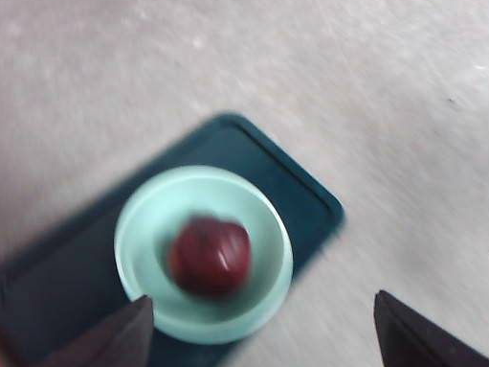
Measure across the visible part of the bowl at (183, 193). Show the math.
True size: about 13.3 cm
Opposite edges: (140, 186), (266, 321)
Apparent size = sqrt((266 - 140)^2 + (321 - 186)^2) = 185 px
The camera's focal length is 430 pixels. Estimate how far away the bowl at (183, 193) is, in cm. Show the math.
Distance from the camera = focal length * true size / apparent size = 430 * 13.3 / 185 = 30.9 cm
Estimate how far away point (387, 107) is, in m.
0.499
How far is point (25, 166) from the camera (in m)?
0.360
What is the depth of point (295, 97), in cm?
47.3
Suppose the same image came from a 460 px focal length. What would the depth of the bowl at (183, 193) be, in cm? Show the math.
Distance from the camera = focal length * true size / apparent size = 460 * 13.3 / 185 = 33.1 cm
